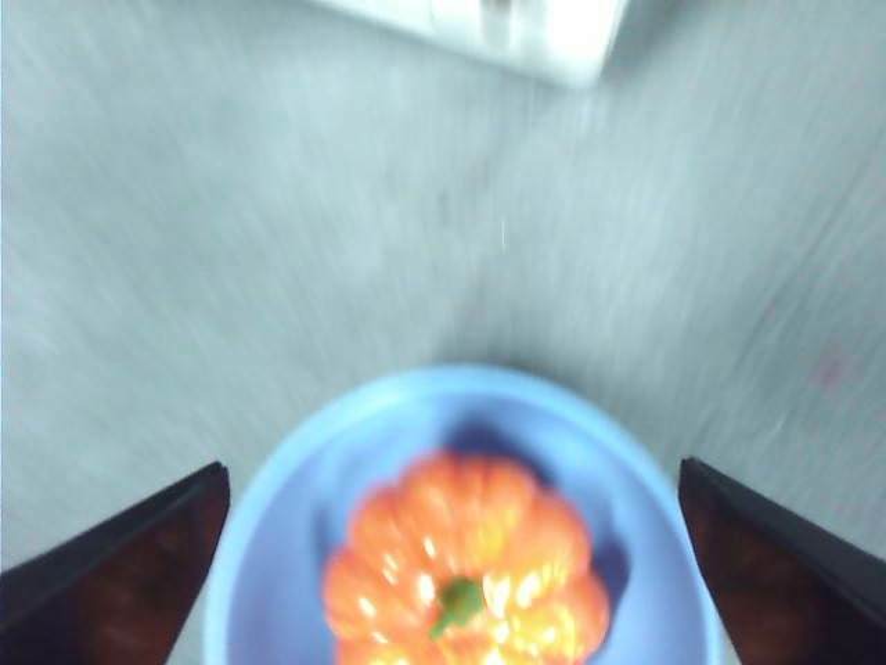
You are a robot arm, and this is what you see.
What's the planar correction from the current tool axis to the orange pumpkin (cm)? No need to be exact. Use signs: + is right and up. 0, -5
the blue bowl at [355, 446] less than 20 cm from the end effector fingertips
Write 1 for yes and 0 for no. 1
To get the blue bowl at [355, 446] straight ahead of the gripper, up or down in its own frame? down
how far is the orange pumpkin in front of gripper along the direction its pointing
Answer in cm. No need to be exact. 3
